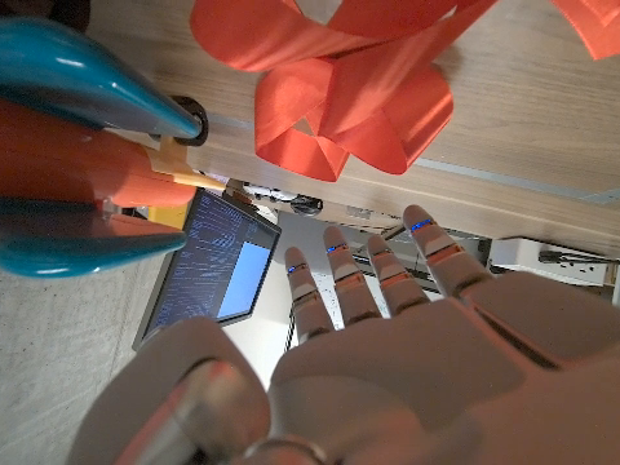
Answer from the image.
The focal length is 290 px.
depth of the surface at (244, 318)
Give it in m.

about 1.144m

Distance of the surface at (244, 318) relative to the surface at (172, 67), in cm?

about 101.2cm

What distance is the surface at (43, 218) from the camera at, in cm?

about 14.6cm

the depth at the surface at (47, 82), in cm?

about 13.0cm

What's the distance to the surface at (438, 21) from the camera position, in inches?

about 4.7in

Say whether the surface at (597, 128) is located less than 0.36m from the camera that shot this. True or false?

true

